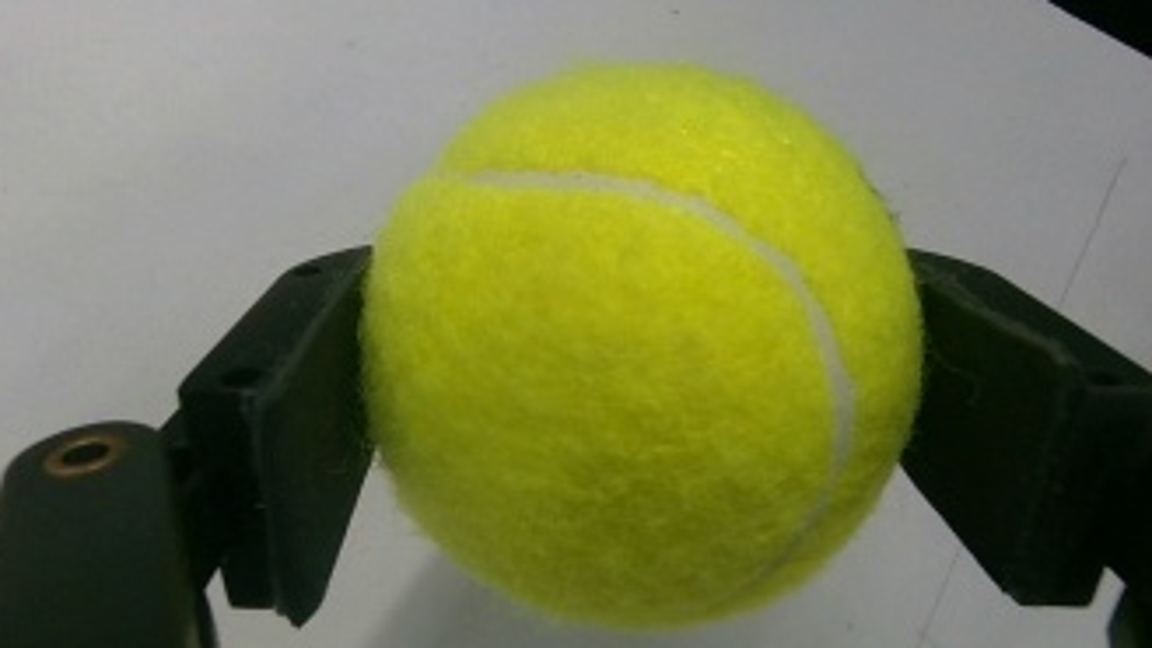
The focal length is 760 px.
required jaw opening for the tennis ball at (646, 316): 6.6 centimetres
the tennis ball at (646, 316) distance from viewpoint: 7.8 centimetres
